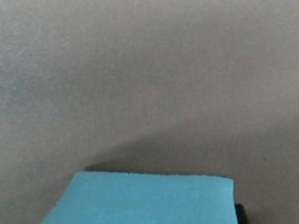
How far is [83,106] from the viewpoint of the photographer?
159mm

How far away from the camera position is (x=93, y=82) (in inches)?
6.14

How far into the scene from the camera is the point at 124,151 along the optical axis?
161 millimetres

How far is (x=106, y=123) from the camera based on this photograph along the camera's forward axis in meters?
0.159

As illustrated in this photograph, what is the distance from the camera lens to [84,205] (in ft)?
0.457

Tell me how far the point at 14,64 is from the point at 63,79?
0.73 inches

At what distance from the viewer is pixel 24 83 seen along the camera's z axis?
0.522ft

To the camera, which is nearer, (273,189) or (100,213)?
(100,213)

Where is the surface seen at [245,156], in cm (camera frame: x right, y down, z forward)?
(3.4, 1.6, 15.7)

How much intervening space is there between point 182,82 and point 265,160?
0.041 m

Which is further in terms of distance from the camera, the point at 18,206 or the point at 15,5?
the point at 18,206

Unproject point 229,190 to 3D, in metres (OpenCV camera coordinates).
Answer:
(0.027, 0.026, 0.150)

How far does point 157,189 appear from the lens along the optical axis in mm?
149

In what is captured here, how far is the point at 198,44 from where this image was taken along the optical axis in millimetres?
148

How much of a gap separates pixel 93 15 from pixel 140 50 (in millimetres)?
20

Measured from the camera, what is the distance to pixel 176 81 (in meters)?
0.152

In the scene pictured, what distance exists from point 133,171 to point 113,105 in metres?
0.026

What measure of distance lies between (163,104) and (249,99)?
0.030 m

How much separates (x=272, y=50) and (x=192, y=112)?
35mm

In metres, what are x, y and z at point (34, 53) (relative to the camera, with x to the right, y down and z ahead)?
(-0.040, -0.021, 0.156)
